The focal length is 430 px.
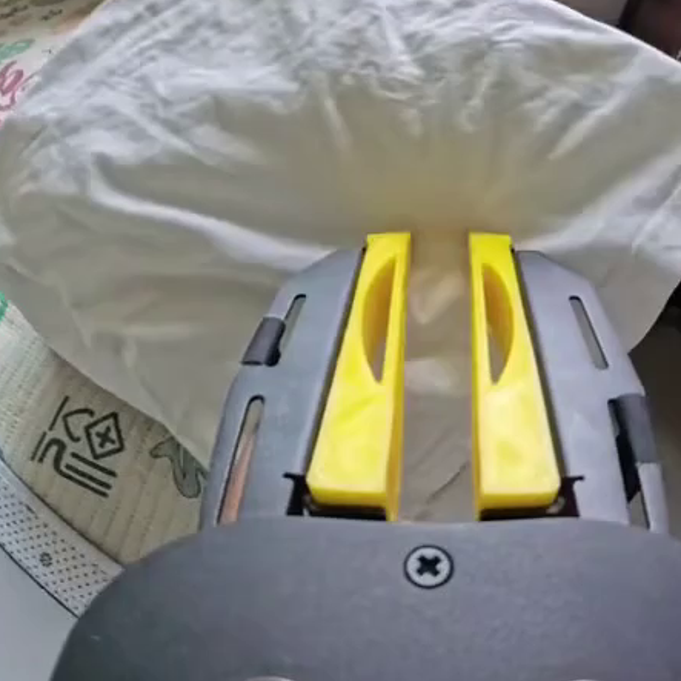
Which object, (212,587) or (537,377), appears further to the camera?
(537,377)

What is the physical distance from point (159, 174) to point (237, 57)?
7.0 cm

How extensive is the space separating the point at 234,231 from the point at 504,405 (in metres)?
0.143

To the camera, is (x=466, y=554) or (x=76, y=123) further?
(x=76, y=123)

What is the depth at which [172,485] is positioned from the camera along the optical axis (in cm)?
31.2

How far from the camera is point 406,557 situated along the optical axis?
54 millimetres

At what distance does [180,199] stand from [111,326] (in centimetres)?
7.2

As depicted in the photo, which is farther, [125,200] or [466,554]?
[125,200]

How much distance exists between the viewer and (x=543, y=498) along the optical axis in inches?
2.46

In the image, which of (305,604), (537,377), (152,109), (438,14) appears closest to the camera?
(305,604)

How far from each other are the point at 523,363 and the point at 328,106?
139 millimetres

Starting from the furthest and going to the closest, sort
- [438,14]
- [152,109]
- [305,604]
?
[152,109] → [438,14] → [305,604]

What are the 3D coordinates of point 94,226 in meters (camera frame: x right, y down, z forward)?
(-0.119, -0.046, 0.186)

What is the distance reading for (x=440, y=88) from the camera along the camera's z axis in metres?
0.149

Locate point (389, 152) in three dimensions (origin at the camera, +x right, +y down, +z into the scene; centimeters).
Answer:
(1.8, -7.4, 16.0)

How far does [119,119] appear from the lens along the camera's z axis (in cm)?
19.0

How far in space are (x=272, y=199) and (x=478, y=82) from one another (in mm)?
100

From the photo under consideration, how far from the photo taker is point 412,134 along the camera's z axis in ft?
0.506

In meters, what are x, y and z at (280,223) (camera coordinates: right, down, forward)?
(-0.026, -0.048, 0.180)

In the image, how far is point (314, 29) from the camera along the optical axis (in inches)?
6.76

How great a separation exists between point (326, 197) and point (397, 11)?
0.099m

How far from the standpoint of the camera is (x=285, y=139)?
0.171 m

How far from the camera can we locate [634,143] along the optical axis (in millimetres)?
126
